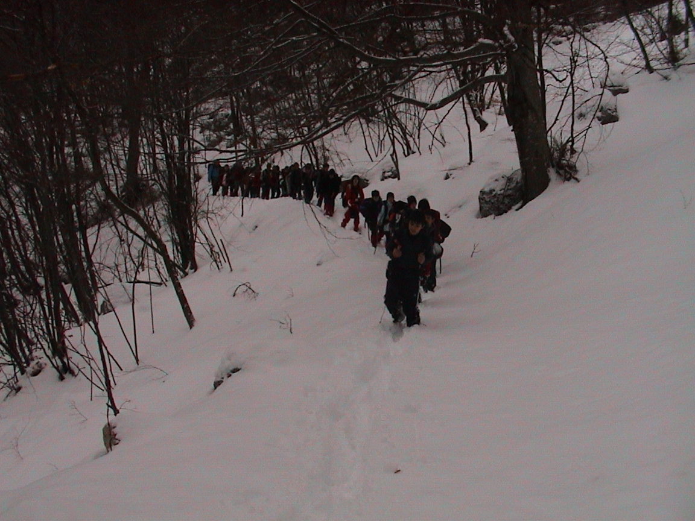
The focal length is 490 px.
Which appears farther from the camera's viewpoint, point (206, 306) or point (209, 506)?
point (206, 306)

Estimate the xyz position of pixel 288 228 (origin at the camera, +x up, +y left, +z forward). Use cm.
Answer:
(104, 195, 1609)

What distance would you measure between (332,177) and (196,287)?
5.35m

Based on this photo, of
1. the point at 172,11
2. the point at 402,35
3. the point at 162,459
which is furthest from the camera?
the point at 402,35

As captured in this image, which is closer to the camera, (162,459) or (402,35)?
(162,459)

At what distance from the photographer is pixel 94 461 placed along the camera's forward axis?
13.9ft

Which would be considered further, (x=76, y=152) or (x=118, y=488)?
(x=76, y=152)

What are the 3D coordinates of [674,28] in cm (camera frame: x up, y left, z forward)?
(800, -1127, 1694)

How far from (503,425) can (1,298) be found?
11930 mm

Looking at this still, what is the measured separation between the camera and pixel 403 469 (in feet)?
10.7

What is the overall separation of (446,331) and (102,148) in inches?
289

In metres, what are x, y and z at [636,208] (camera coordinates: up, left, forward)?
(0.76, -4.20, 7.12)

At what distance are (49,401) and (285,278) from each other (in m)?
5.82

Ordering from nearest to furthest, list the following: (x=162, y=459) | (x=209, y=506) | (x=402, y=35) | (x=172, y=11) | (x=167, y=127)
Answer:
1. (x=209, y=506)
2. (x=162, y=459)
3. (x=172, y=11)
4. (x=402, y=35)
5. (x=167, y=127)

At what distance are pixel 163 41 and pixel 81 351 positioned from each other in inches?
313

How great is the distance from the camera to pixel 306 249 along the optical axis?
14164mm

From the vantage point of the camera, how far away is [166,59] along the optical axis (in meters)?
8.45

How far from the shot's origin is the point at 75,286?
34.4 ft

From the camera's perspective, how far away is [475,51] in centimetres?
884

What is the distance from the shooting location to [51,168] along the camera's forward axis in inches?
303

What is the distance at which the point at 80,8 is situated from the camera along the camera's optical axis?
705cm

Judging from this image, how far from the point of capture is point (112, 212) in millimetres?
9617

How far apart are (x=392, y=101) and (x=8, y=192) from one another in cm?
838
